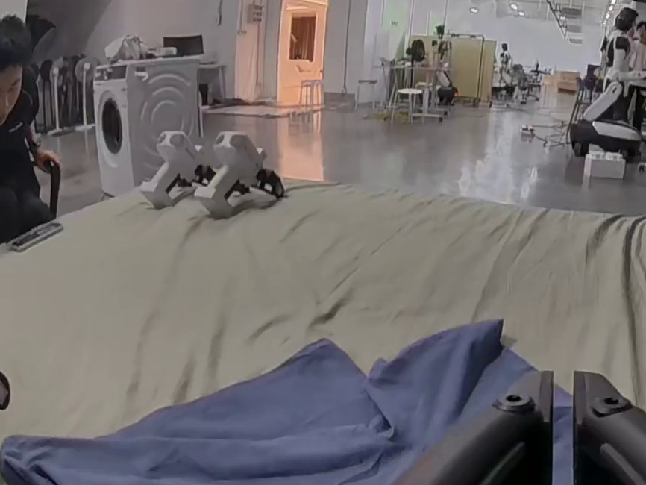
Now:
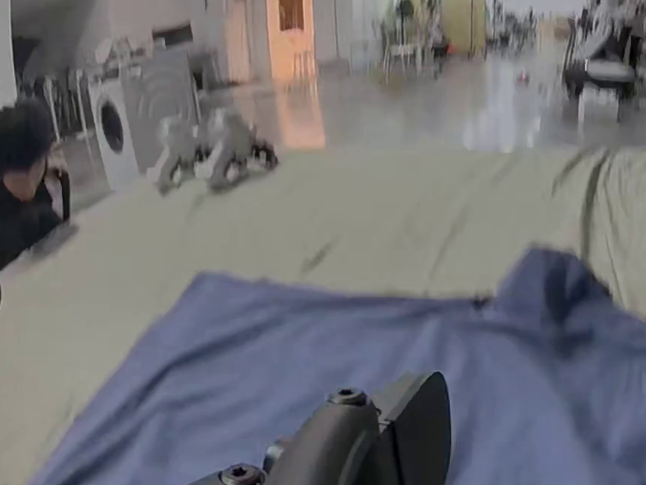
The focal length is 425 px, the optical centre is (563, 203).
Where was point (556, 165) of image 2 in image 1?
[586, 228]
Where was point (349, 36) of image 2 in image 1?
[357, 71]
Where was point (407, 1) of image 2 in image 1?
[419, 43]
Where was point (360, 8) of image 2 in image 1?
[371, 45]
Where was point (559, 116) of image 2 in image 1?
[562, 171]
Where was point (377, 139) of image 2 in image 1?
[378, 178]
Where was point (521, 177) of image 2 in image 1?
[551, 239]
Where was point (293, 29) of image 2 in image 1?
[302, 57]
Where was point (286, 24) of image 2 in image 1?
[296, 51]
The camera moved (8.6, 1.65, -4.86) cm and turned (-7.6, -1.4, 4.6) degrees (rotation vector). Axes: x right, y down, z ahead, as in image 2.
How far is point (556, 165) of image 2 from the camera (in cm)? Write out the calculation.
In image 1: (586, 228)
Lens distortion: small
Corrected for the turn = (586, 228) rotated by (7.6, 1.4, -4.6) degrees = (596, 169)
Shift in x = 596 − 556 = 40 px
Pixels from centre = 596 − 563 = 33 px
Depth = (focal length × move right − pixels from centre × move ahead) / shift = (425 × 8.6 − 33 × (-4.86)) / 40 = (3655 − (-160.38)) / 40 = 3815.38 / 40 = 95.4 cm
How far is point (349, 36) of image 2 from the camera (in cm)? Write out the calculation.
In image 1: (357, 71)
Lens distortion: too large to triangulate
Depth by eye ≈ 609.8 cm
